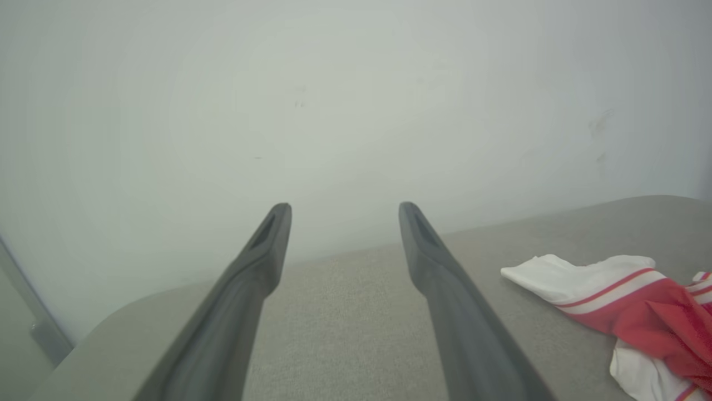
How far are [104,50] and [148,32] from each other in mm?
90

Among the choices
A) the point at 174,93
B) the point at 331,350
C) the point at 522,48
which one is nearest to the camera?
the point at 331,350

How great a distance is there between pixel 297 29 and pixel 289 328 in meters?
0.510

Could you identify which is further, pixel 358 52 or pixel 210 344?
pixel 358 52

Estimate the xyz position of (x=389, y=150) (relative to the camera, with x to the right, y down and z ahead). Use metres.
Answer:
(0.078, -0.092, 0.608)

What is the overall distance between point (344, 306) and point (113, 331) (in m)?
0.339

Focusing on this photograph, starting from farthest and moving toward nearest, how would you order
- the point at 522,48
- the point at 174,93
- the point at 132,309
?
the point at 522,48 > the point at 174,93 > the point at 132,309

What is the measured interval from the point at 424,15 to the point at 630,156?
0.687 metres

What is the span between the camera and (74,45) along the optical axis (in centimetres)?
46.7

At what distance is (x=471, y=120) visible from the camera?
61.4 cm

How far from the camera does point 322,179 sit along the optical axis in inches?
23.91

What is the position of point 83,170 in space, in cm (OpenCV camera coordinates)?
(-55.2, -4.3, 53.4)

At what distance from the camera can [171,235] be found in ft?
1.974

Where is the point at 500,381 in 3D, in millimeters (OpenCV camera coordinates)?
(27, 35, 49)

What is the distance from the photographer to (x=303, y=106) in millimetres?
556

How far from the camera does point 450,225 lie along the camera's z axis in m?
0.691

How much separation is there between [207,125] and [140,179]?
0.185 metres

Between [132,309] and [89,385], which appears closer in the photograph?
[89,385]

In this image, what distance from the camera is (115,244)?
1.940 ft

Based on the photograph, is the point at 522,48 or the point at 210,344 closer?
the point at 210,344

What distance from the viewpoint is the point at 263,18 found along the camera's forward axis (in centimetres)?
50.0

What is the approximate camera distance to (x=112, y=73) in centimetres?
49.1

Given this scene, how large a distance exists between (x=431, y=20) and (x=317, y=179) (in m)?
0.400
